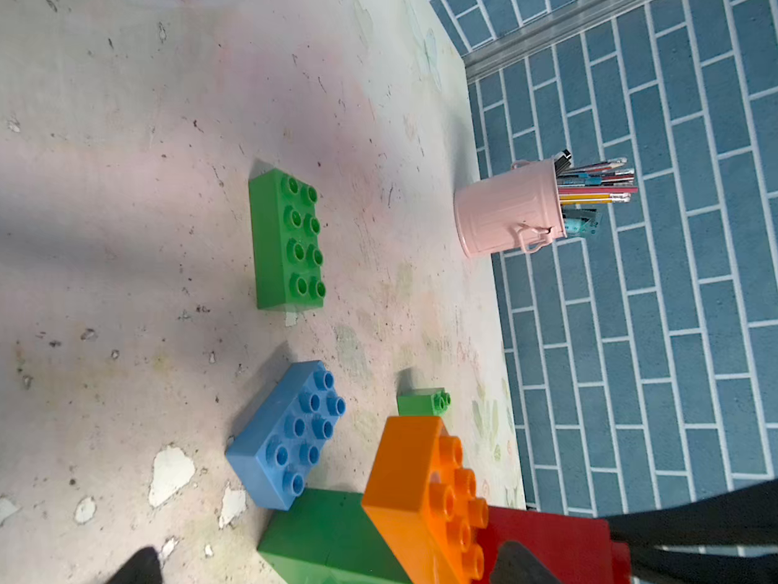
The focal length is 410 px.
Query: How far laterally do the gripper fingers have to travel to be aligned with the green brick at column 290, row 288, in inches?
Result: Left by 0.7 inches
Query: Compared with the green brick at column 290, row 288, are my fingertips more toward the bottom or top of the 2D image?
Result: Bottom
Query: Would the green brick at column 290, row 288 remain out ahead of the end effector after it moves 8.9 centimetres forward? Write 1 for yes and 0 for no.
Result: 1
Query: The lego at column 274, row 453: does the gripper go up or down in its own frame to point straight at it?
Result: Down
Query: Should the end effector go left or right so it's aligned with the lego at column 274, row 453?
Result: Left
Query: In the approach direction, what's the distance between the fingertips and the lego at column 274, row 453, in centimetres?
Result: Approximately 6.8 centimetres
